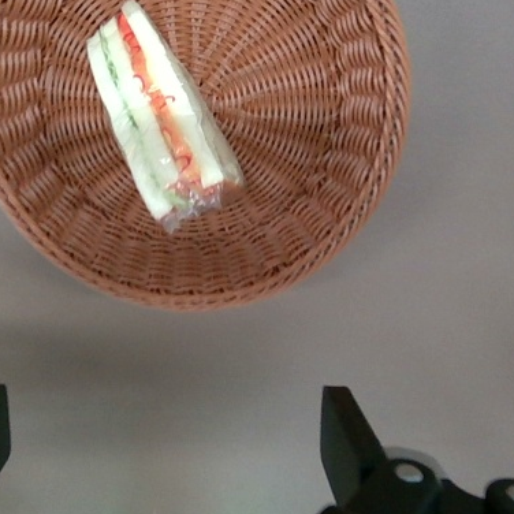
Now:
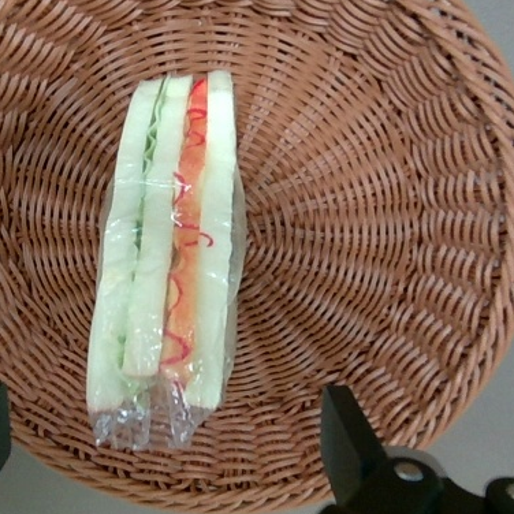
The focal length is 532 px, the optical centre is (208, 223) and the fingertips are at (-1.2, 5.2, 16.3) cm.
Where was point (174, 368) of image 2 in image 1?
[187, 170]
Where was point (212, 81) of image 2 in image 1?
[128, 11]
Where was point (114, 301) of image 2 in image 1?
[138, 160]
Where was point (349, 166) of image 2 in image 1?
[267, 35]
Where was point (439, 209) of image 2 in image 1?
[344, 45]
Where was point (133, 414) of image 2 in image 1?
[182, 210]
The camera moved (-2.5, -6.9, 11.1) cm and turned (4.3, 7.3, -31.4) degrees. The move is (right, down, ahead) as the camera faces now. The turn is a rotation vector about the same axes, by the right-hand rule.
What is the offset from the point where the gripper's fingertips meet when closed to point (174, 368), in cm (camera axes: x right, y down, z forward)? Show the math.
In image 1: (187, 170)
Lens distortion: small
Without the rotation = (187, 170) rotated by (-4.3, -7.3, 31.4) degrees = (142, 186)
Shift in y = 186 − 368 = -182 px
Pixels from centre = 186 − 223 = -37 px
Depth = (focal length × move down − pixels from centre × move ahead) / shift = (532 × (-6.9) − (-37) × 11.1) / (-182) = (-3670.8 − (-410.7)) / (-182) = -3260.1 / (-182) = 17.9 cm
Right of the camera = (x − centre x) × depth / focal length = (174 − 208) × 17.9 / 532 = -1.1 cm
Down from the camera = (y − centre y) × depth / focal length = (368 − 223) × 17.9 / 532 = 4.9 cm
Offset = (right, down, depth) − fingertips = (-1.1, 4.9, 17.9) − (-1.2, 5.2, 16.3) = (0.1, -0.3, 1.6) cm
Between the fingers? no
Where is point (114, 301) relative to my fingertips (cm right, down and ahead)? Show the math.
In image 1: (138, 160)
Lens distortion: small
Without the rotation = (138, 160) rotated by (-4.3, -7.3, 31.4) degrees = (105, 152)
Shift in y = 152 − 301 = -149 px
Pixels from centre = 152 − 223 = -71 px
Depth = (focal length × move down − pixels from centre × move ahead) / shift = (532 × (-6.9) − (-71) × 11.1) / (-149) = (-3670.8 − (-788.1)) / (-149) = -2882.7 / (-149) = 19.3 cm
Right of the camera = (x − centre x) × depth / focal length = (114 − 208) × 19.3 / 532 = -3.4 cm
Down from the camera = (y − centre y) × depth / focal length = (301 − 223) × 19.3 / 532 = 2.8 cm
Offset = (right, down, depth) − fingertips = (-3.4, 2.8, 19.3) − (-1.2, 5.2, 16.3) = (-2.2, -2.4, 3.0) cm
Between the fingers? no
